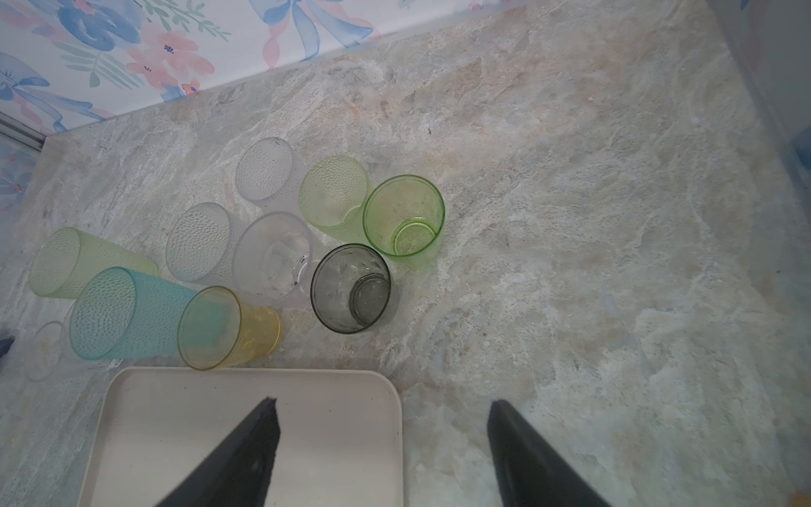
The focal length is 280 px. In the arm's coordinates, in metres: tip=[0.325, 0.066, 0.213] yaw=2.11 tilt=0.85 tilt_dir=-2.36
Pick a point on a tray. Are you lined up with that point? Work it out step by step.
Tray: at (170, 410)
Going straight down, the gripper lands at: (434, 379)
Offset right in the picture ≈ -0.316 m
Offset up in the picture ≈ -0.033 m
Picture right, in the arm's axes = (cos(yaw), sin(yaw)) = (cos(2.11), sin(2.11)) = (-0.513, 0.858)
Picture up, in the arm's axes = (-sin(yaw), cos(yaw)) = (-0.858, -0.513)
Move = offset right · picture right + offset up · picture up = -0.316 · (-0.513, 0.858) + (-0.033) · (-0.858, -0.513) = (0.190, -0.254) m
Target = tip + move = (0.325, 0.066) + (0.190, -0.254) = (0.515, -0.188) m
Length of the move = √(0.190² + (-0.254)²) = 0.317 m
Lined up (within 0.02 m)? 0.317 ≥ 0.02, so no
